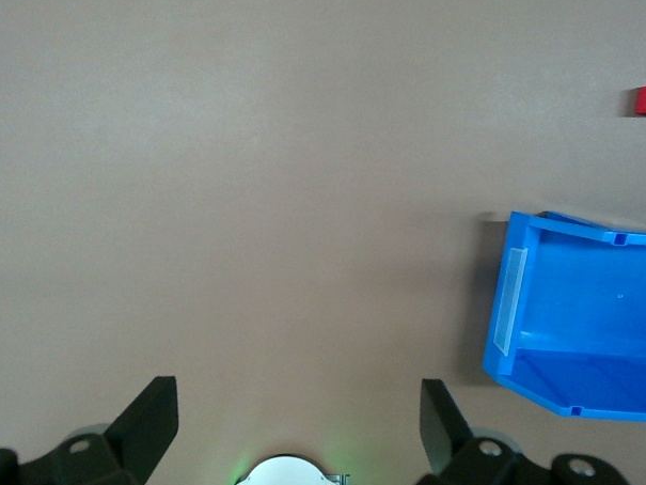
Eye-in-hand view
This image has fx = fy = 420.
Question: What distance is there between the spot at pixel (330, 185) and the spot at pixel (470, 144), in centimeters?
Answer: 20.6 cm.

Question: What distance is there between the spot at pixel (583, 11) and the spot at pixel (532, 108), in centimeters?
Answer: 13.3 cm.

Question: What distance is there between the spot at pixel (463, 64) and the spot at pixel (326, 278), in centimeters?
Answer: 35.7 cm.

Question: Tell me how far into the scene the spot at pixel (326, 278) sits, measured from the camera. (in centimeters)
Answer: 63.1 cm.

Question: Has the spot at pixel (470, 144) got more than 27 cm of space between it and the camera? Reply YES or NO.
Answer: YES.

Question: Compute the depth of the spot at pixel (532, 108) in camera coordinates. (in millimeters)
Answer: 571 mm.

